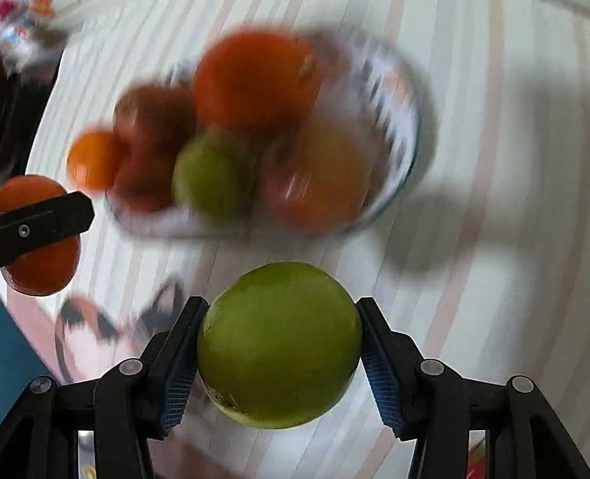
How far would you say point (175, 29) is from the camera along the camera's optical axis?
29.9 cm

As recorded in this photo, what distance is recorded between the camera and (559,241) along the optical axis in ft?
0.535

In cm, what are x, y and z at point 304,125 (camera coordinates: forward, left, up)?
(17.4, -0.6, 6.3)

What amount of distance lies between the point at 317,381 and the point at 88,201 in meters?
0.136

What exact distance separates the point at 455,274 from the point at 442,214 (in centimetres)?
3.9

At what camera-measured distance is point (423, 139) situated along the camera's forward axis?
0.201 metres

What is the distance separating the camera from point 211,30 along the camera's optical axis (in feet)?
0.910

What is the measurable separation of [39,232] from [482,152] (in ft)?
0.850

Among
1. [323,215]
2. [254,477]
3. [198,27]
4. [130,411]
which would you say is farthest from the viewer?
[198,27]

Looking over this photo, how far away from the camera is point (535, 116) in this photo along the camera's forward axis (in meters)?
0.170

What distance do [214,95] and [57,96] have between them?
1.458ft

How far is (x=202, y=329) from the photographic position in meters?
0.098

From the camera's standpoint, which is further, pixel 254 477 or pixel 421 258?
pixel 254 477

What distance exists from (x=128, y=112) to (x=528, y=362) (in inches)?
13.52

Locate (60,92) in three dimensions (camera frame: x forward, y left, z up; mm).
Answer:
(398, 393, 243)

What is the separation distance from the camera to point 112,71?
338mm

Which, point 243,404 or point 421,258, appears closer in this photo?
point 243,404

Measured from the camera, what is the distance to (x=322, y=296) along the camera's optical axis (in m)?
0.097

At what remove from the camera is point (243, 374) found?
85 mm

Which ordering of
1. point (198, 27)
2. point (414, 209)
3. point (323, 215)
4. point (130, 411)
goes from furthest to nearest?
point (198, 27)
point (414, 209)
point (323, 215)
point (130, 411)

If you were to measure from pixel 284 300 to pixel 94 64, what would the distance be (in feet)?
1.578

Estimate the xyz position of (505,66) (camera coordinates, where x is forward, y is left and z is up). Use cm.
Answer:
(17.7, -15.8, 12.3)

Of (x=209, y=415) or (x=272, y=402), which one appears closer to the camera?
(x=272, y=402)
